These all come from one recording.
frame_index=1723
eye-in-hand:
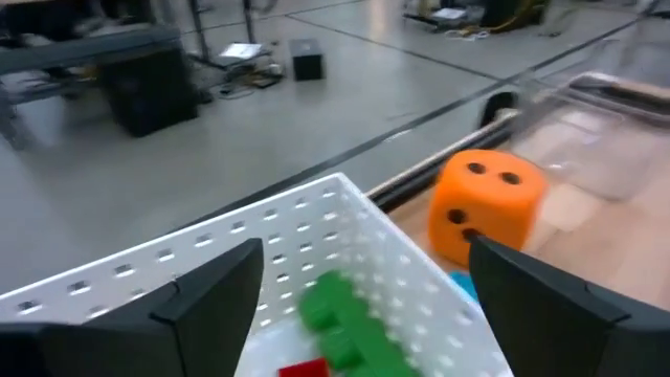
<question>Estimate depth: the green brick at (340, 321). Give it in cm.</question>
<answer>Around 23.6 cm.</answer>
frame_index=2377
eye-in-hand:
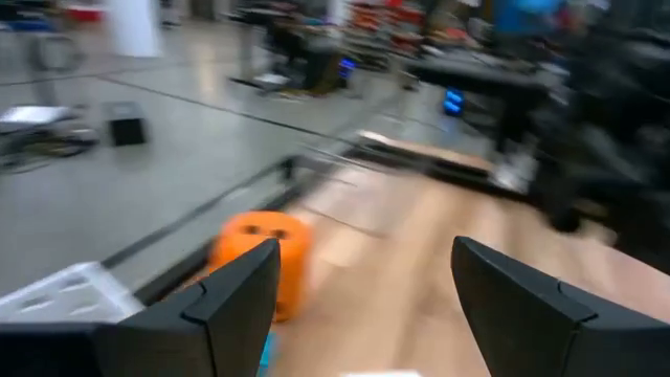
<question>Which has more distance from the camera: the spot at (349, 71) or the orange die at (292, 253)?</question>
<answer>The spot at (349, 71).</answer>
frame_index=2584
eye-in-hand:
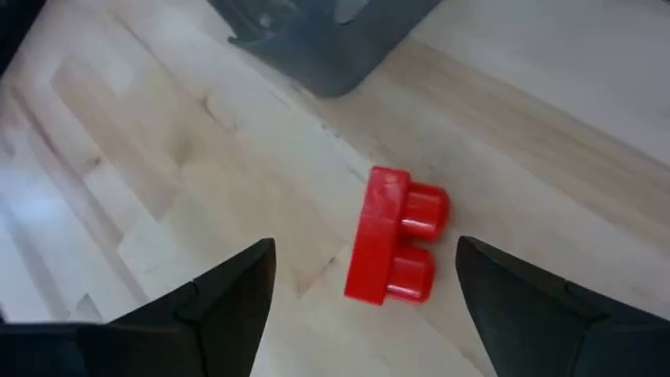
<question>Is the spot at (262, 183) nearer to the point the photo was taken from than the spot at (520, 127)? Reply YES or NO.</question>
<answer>NO.</answer>
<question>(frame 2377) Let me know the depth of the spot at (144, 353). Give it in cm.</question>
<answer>Around 4.3 cm.</answer>
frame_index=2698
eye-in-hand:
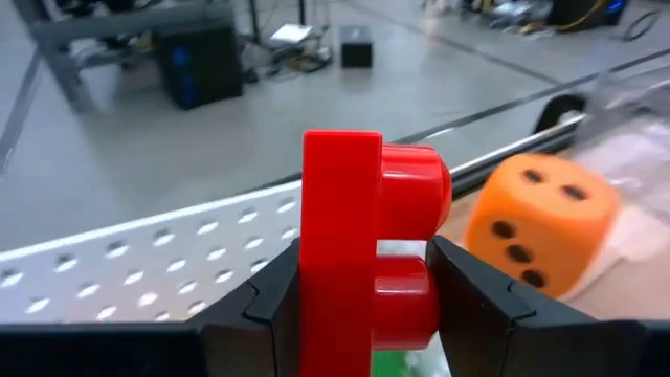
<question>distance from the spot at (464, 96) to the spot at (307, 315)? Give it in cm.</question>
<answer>Around 269.5 cm.</answer>
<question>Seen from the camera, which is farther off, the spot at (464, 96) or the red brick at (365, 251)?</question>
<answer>The spot at (464, 96).</answer>
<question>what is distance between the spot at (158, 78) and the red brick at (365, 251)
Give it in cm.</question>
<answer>Around 322.0 cm.</answer>
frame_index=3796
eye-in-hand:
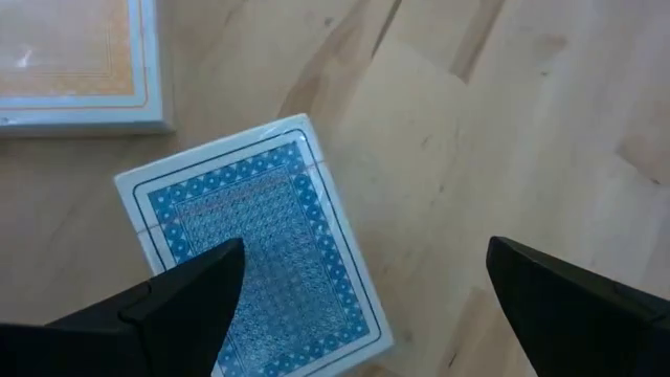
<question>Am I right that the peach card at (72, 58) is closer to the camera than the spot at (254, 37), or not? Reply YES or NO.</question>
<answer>YES.</answer>
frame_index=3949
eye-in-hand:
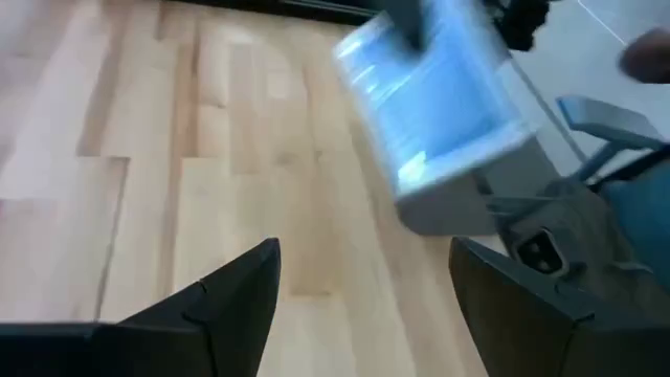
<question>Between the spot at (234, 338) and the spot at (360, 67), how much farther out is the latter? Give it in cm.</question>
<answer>Around 10.6 cm.</answer>
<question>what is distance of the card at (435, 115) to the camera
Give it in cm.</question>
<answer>Around 16.3 cm.</answer>
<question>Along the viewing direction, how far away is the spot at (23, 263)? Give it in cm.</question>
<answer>Around 23.6 cm.</answer>
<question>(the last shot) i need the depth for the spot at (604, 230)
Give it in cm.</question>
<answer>Around 62.8 cm.</answer>
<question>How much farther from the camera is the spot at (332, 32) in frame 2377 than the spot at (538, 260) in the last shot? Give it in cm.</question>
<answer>425.2 cm.</answer>
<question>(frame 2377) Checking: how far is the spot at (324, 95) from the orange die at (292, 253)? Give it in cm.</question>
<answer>Around 436.1 cm.</answer>
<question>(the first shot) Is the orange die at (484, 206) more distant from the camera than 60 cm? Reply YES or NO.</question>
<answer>NO.</answer>
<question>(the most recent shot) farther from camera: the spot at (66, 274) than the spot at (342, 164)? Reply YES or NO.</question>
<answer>NO.</answer>
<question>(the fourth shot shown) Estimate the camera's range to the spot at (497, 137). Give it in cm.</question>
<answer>Around 206.5 cm.</answer>
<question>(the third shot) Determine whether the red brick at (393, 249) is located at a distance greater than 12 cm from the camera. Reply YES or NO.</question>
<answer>YES.</answer>
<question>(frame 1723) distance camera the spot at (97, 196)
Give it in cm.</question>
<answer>Around 176.3 cm.</answer>
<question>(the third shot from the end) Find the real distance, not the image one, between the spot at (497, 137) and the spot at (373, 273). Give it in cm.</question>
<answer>Around 223.2 cm.</answer>
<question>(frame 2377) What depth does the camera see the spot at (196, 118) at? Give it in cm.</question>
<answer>Around 336.0 cm.</answer>
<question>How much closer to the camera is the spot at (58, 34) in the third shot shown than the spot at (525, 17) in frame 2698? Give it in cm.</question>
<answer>321.1 cm.</answer>
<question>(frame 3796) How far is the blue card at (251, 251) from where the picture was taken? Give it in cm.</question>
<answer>Around 11.2 cm.</answer>
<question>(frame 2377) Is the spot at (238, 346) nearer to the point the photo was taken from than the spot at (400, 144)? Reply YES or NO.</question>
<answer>YES.</answer>
